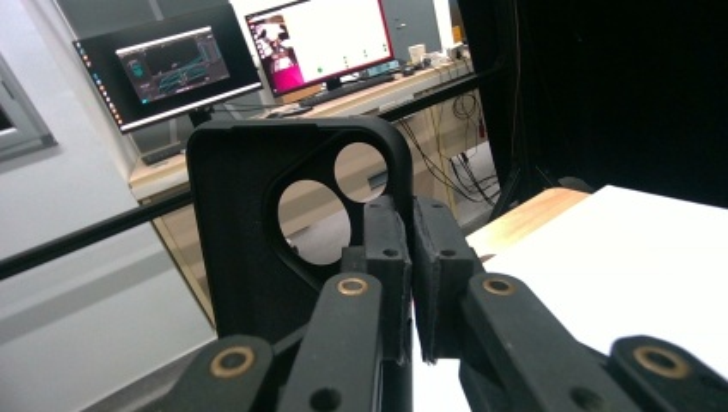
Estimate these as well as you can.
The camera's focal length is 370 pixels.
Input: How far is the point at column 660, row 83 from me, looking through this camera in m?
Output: 1.149 m
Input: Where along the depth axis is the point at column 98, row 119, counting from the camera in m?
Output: 1.234 m
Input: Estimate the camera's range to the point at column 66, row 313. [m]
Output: 1.194 m
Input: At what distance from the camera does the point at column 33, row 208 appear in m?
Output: 1.075 m
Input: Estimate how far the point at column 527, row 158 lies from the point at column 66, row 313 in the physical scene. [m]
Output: 1.736 m
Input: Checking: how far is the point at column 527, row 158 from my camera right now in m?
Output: 1.497 m
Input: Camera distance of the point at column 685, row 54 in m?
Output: 1.051 m
